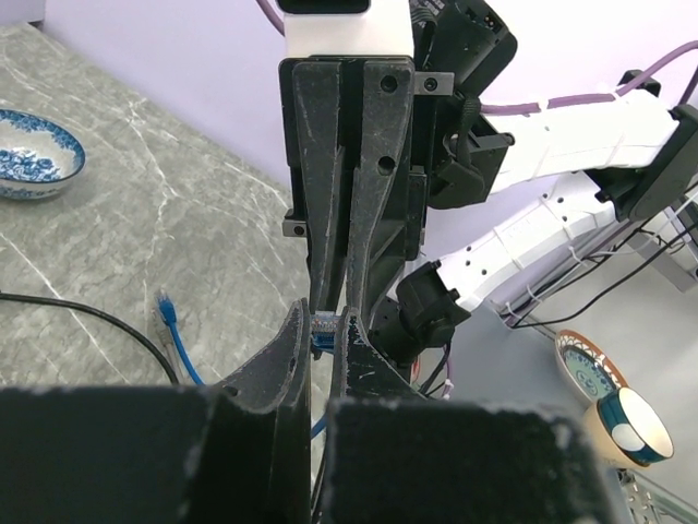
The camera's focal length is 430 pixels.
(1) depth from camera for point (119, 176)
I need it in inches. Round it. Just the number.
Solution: 22
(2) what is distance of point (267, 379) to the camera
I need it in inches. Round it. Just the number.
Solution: 3
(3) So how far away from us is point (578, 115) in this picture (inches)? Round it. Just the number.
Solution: 14
